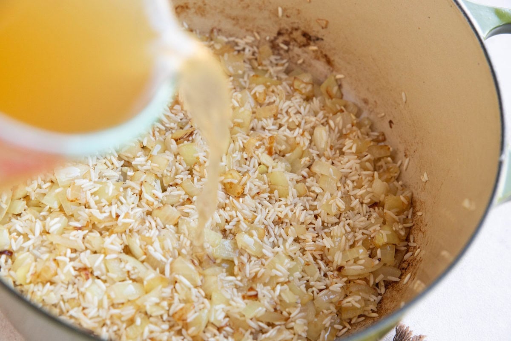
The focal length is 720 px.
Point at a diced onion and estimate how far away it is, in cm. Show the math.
Pixel: (326, 169)
Endpoints: (312, 163), (340, 176)
Size in the image = √((340 - 312)² + (176 - 163)²) = 31 px
Physical size ≈ 1.5 cm
Depth = focal length × physical size / size in the image = 720 × 1.5 / 31 = 34.8 cm
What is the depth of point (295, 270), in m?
0.325
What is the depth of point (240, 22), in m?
0.388
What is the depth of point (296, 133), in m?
0.362
